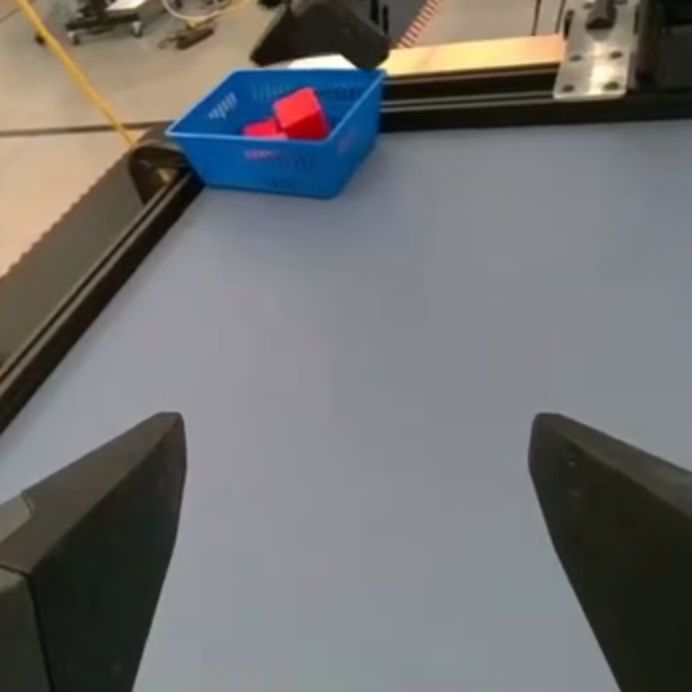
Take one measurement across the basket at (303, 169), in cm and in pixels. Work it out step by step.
Physical size ≈ 16.8 cm
Edges: (169, 134), (377, 134)
Size in pixels = 377 − 169 = 208 px
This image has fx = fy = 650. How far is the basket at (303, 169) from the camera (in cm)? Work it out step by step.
Distance = focal length × physical size / size in pixels = 650 × 16.8 / 208 = 52.5 cm
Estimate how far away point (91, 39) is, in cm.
419.1
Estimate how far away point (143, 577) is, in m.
0.086
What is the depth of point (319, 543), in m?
0.291
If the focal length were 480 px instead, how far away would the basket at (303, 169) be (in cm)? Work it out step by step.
Distance = focal length × physical size / size in pixels = 480 × 16.8 / 208 = 38.8 cm
